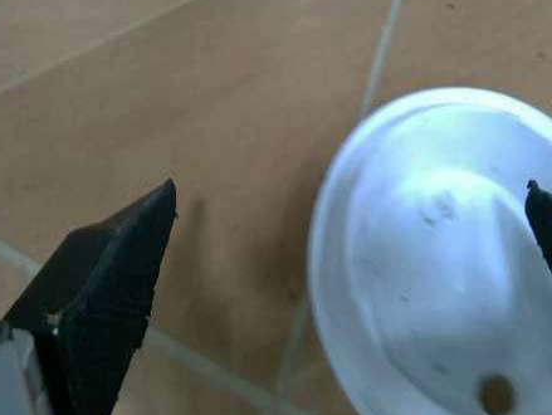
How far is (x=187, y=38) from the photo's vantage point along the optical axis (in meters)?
0.207

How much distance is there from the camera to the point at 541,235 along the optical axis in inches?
4.29

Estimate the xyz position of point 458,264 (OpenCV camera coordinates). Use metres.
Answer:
(0.063, 0.015, 0.136)

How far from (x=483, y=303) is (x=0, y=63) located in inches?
9.73

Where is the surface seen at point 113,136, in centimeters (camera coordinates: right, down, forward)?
(-7.5, -2.5, 19.3)

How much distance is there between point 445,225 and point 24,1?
0.243m

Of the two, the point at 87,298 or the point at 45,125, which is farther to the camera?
the point at 45,125

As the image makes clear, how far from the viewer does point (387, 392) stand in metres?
0.119

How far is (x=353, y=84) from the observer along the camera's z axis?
0.595ft

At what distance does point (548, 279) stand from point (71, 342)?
5.43 inches

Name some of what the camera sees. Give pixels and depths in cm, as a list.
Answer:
- white disc [475, 276]: 13.4 cm

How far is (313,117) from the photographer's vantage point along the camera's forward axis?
0.179 meters

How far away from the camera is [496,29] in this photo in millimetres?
179

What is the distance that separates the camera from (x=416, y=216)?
0.143m

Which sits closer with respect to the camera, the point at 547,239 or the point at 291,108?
the point at 547,239

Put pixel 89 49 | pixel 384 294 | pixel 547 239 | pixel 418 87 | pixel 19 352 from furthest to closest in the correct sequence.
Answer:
pixel 89 49, pixel 418 87, pixel 384 294, pixel 547 239, pixel 19 352

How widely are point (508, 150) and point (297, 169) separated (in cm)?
8.2

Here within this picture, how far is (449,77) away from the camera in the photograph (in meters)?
0.175
